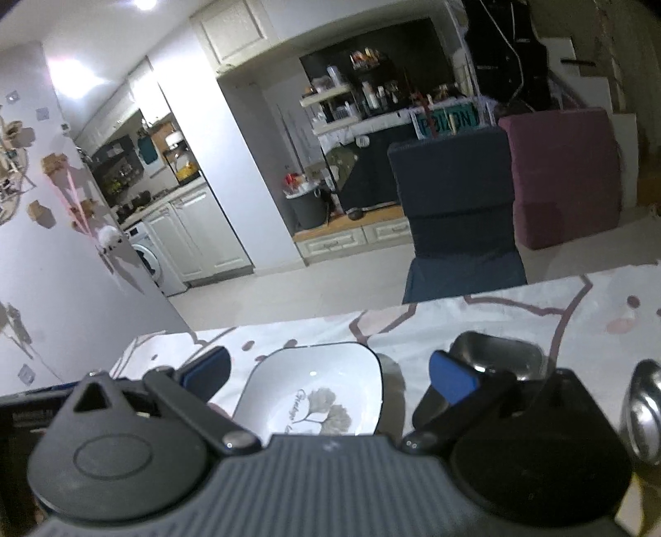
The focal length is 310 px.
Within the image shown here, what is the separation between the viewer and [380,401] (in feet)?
0.970

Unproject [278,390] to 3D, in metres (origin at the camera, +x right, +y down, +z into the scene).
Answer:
(-0.068, 0.140, 0.373)

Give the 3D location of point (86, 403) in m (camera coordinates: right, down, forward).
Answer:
(-0.069, 0.034, 0.061)

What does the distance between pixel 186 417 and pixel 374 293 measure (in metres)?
1.667

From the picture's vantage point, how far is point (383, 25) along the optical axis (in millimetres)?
1431

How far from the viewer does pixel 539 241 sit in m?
1.469

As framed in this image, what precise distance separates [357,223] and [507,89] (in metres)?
1.277

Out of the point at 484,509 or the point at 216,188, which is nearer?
the point at 484,509

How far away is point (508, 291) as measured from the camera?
0.358 metres

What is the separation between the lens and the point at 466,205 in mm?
893

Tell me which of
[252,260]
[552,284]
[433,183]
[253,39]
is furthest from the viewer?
[252,260]

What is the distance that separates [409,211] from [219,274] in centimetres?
207.8

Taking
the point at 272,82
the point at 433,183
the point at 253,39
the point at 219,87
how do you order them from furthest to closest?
the point at 272,82 > the point at 219,87 > the point at 253,39 > the point at 433,183

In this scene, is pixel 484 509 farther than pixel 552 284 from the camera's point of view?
No

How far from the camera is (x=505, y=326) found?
319mm

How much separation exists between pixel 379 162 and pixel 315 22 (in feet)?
3.131

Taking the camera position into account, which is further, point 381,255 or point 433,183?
point 381,255

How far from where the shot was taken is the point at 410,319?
0.391m

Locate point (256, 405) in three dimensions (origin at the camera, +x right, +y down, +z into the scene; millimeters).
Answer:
(-96, 160, 363)

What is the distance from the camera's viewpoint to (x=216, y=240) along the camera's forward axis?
2343 mm

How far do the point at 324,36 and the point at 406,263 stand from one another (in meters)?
1.533

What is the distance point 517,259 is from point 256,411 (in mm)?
903

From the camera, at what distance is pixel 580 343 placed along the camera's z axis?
9.84 inches
